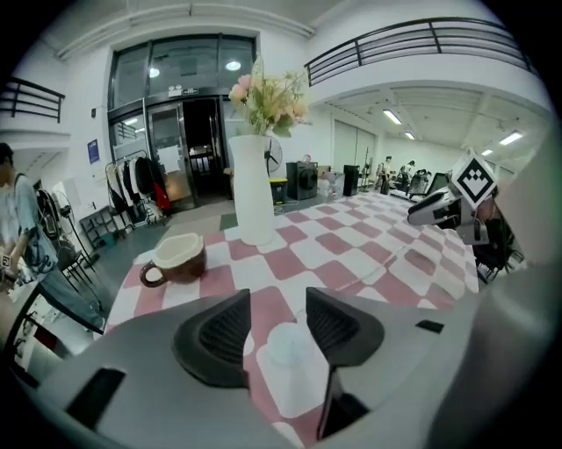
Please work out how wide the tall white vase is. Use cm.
~7.9 cm.
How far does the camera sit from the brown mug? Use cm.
~18.6 cm.
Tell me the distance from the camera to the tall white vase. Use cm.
~26.2 cm.
